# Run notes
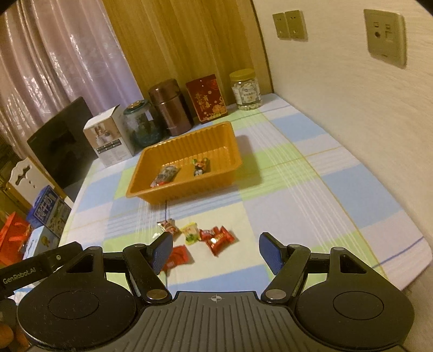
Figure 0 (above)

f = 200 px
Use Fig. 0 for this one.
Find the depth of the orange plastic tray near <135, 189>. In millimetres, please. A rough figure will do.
458 millimeters.
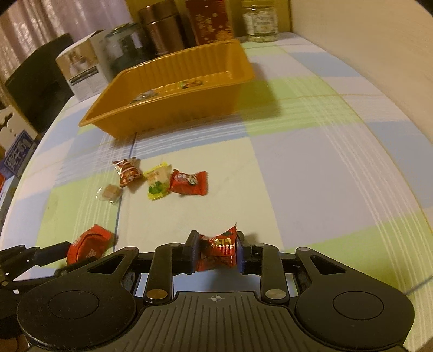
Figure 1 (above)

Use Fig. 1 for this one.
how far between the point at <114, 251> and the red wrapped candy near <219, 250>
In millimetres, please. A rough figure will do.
134 millimeters.
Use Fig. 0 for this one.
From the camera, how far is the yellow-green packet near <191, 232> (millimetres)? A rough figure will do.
374 millimeters.
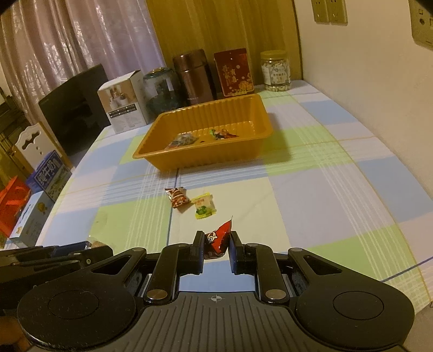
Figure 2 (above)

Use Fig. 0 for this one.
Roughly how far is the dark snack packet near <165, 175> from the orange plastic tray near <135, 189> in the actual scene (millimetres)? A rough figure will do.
93 millimeters.
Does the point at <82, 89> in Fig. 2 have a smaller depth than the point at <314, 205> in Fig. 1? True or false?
False.
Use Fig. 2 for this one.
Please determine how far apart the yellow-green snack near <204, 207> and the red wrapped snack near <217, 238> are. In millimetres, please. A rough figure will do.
184 millimeters.
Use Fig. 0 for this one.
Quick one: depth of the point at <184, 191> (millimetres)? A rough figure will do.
450 millimeters.
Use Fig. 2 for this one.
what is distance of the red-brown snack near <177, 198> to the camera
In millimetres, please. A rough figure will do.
330 millimeters.
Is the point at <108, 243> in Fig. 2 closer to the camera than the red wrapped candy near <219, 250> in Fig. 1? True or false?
False.
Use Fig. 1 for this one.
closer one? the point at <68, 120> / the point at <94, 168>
The point at <94, 168>.
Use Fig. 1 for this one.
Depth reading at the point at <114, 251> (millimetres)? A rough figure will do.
193 millimeters.
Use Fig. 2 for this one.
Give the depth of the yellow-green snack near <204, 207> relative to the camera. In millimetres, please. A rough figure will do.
310 millimeters.
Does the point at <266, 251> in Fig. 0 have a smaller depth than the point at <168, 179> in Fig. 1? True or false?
True.
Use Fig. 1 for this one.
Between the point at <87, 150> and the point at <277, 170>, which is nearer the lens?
The point at <277, 170>.
